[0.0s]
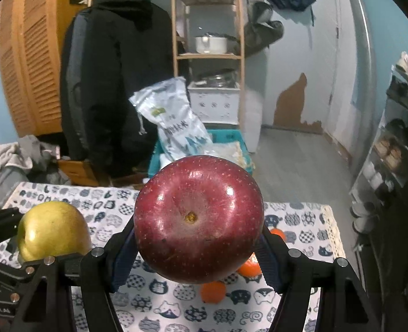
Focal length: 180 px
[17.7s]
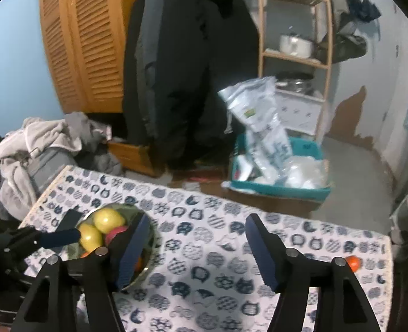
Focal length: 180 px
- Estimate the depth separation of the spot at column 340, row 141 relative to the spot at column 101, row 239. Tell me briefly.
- Around 0.954 metres, I think.
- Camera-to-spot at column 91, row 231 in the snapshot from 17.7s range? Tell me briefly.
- Looks like 0.344 metres.
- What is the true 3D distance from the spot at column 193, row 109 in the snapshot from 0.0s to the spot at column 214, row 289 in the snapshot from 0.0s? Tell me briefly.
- ~0.681 metres
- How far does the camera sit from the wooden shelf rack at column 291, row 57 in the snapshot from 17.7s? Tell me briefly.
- 0.547 metres from the camera.
